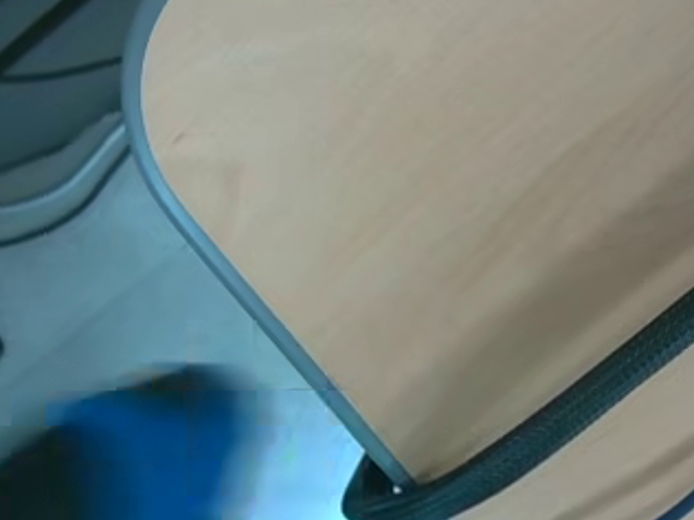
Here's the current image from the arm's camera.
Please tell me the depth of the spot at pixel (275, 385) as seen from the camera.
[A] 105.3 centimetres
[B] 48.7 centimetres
A
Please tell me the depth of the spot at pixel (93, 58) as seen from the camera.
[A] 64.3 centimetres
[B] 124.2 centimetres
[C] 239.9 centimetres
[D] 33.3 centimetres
A
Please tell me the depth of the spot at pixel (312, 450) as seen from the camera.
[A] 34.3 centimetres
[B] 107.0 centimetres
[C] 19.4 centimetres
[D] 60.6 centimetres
B
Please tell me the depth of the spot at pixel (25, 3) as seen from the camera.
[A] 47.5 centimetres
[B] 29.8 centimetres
A
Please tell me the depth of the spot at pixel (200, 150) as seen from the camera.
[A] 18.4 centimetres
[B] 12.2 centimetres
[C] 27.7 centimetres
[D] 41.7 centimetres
C
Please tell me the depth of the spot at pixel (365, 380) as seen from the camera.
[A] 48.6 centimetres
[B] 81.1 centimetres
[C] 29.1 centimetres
C
